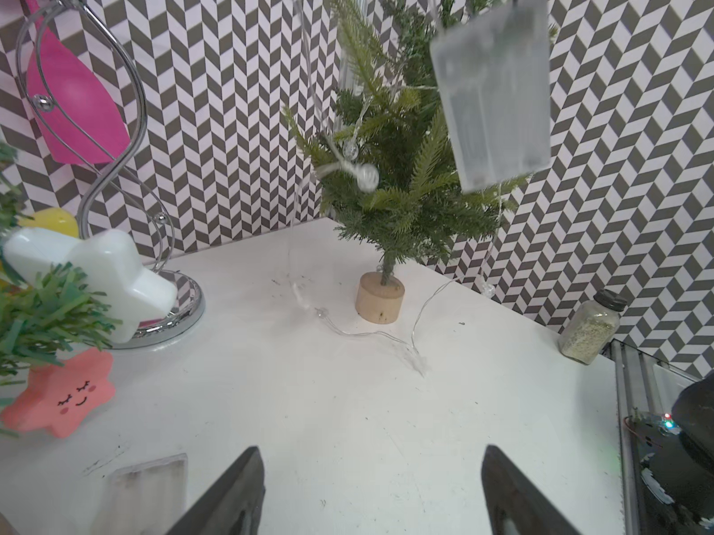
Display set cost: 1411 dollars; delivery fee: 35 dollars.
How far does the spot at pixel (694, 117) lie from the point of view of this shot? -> 466 millimeters
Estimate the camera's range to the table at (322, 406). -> 341 millimeters
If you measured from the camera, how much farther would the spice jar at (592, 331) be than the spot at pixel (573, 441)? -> 112 millimeters
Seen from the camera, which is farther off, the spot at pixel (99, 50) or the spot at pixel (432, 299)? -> the spot at pixel (432, 299)
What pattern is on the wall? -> Zigzag chevrons in dark grey and white
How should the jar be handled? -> Grip it gently around its sides and keep it upright, as it may be glass.
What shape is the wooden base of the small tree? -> A short cylinder
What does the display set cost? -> 1411 dollars
